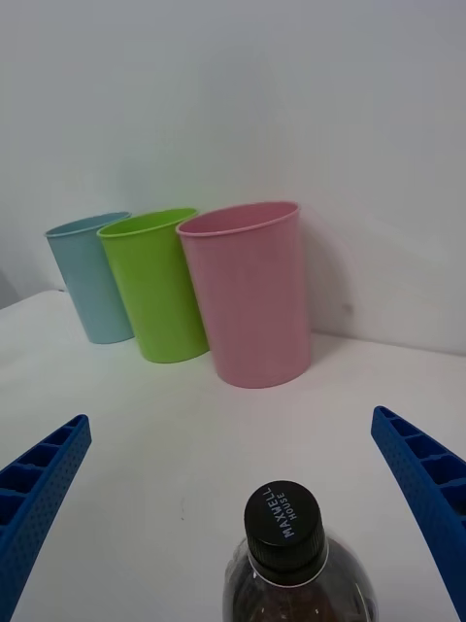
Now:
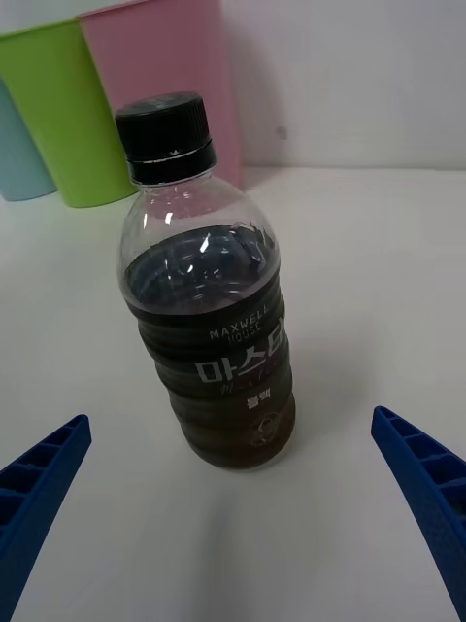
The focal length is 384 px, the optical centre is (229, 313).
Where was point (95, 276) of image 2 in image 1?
[169, 457]
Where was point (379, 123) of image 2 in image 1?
[446, 314]
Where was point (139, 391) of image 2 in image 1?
out of view
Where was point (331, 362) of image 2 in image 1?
out of view
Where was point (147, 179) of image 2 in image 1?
[267, 573]
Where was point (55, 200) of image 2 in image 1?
[133, 348]
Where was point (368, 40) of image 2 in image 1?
[434, 248]
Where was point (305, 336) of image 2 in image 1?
[383, 589]
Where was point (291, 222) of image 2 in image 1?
[361, 415]
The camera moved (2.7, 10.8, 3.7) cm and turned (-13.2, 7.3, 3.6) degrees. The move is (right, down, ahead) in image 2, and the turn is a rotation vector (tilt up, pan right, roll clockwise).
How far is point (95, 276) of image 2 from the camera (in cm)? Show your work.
Same point in image 1: (169, 457)
Lens distortion: small
With the camera's turn undone = (169, 457) rotated by (13.2, -7.3, -3.6) degrees = (129, 370)
Parallax in y = 370 - 276 = 94 px
Pixels from centre = 370 - 313 = 57 px
Depth = (focal length * move down - pixels from centre * move ahead) / parallax = (384 * 10.8 - 57 * 3.7) / 94 = (4147.2 - 210.9) / 94 = 3936.3 / 94 = 41.9 cm
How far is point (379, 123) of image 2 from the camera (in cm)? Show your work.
Same point in image 1: (446, 314)
Lens distortion: small
With the camera's turn undone = (446, 314) rotated by (13.2, -7.3, -3.6) degrees = (388, 215)
Parallax in y = 215 - 123 = 92 px
Pixels from centre = 215 - 313 = -98 px
Depth = (focal length * move down - pixels from centre * move ahead) / parallax = (384 * 10.8 - (-98) * 3.7) / 92 = (4147.2 - (-362.6)) / 92 = 4509.8 / 92 = 49.0 cm
